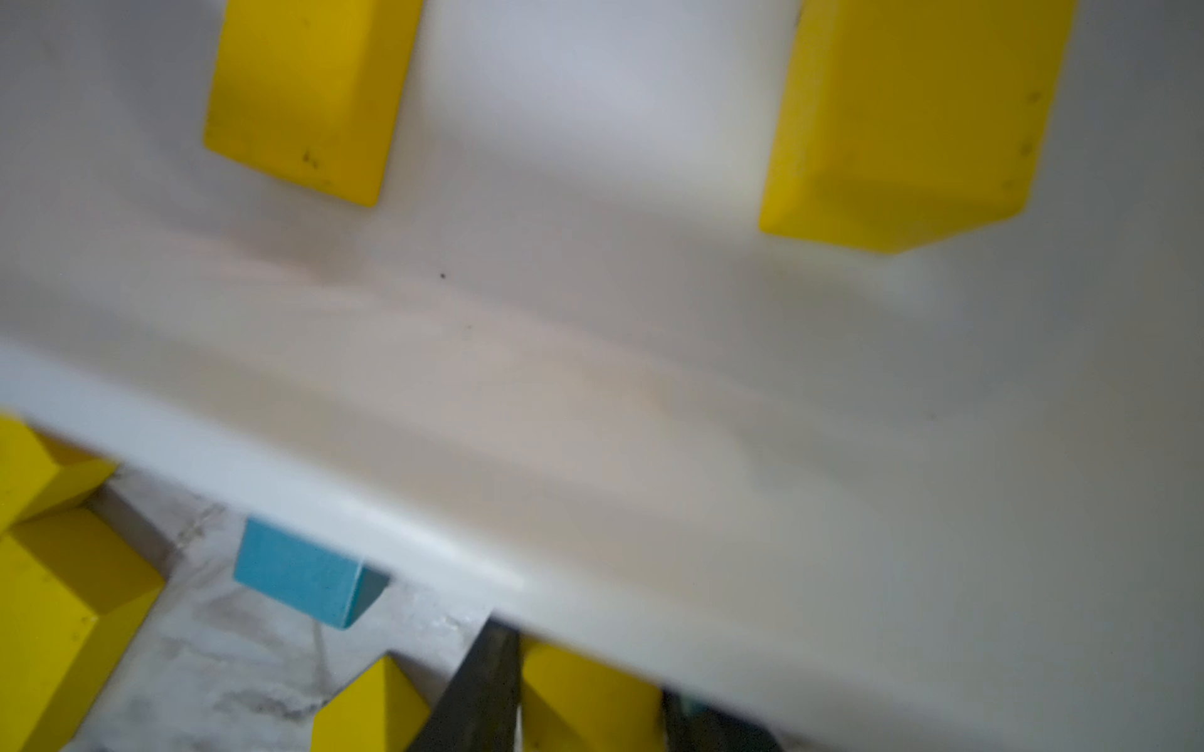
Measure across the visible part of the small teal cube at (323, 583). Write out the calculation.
Actual size ~ 2.9 cm
Edges: (240, 545), (370, 605)
Size in the image = sqrt((370 - 240)**2 + (605 - 545)**2) = 143 px
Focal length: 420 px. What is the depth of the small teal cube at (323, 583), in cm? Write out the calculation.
Depth = focal length * actual size / size in the image = 420 * 2.9 / 143 = 8.5 cm
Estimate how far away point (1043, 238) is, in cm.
8.2
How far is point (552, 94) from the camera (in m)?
0.085
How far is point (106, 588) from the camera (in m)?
0.101
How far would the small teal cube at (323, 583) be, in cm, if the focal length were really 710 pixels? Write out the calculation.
Depth = focal length * actual size / size in the image = 710 * 2.9 / 143 = 14.4 cm
